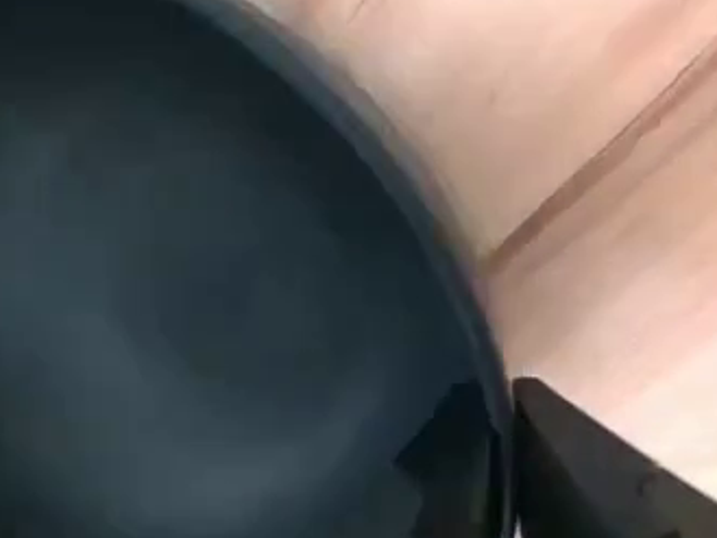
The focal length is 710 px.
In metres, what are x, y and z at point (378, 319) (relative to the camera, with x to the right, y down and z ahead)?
(0.004, 0.009, 0.131)

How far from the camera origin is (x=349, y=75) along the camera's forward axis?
0.501 feet

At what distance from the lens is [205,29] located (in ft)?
0.380

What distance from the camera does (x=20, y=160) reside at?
0.140 metres

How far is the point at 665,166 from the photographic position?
133 millimetres

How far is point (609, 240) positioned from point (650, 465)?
3.06 inches

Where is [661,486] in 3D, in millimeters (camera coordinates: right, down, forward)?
(30, 22, 66)

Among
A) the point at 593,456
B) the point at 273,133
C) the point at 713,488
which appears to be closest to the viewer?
the point at 593,456

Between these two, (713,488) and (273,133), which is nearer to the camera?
(273,133)

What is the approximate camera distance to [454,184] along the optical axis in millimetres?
152

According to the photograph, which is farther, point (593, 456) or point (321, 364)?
point (321, 364)

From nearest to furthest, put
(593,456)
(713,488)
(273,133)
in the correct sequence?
(593,456), (273,133), (713,488)

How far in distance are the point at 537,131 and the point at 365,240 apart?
0.146ft

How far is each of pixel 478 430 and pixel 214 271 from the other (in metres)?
0.075

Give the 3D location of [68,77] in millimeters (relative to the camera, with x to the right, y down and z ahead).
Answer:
(-50, -33, 129)

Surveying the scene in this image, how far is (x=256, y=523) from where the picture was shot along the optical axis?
14.3cm

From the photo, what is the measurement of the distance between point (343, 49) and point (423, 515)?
0.113 meters

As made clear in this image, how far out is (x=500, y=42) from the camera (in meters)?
0.139

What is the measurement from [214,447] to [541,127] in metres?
0.094

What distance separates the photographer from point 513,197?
0.484ft

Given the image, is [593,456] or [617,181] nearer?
[593,456]

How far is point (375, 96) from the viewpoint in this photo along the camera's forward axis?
0.503ft

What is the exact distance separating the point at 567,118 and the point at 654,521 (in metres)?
0.096
